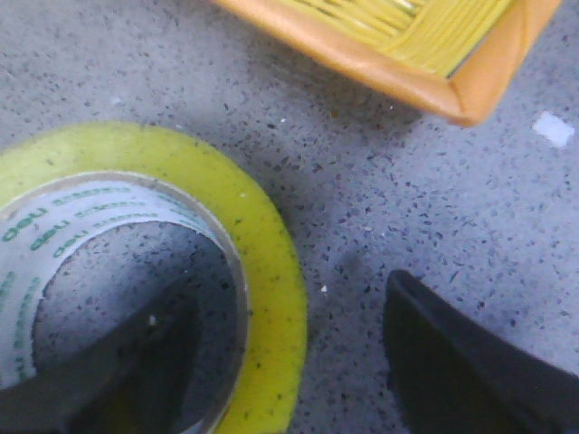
How do I reposition the tool tip sideways and up or down so it's aimed at the tape near x=93, y=178? left: 54mm / up: 33mm
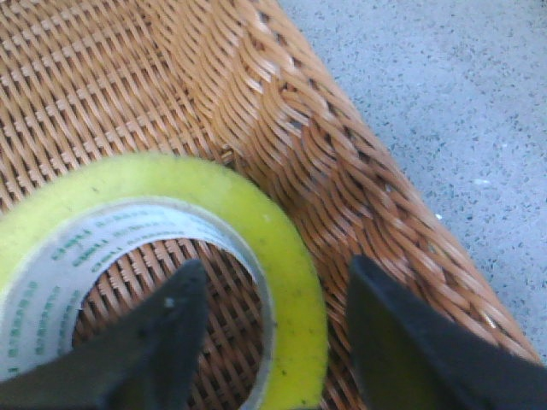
How do I reposition the tool tip sideways and up or down so it's aimed at the tape? left: 48mm / up: 20mm
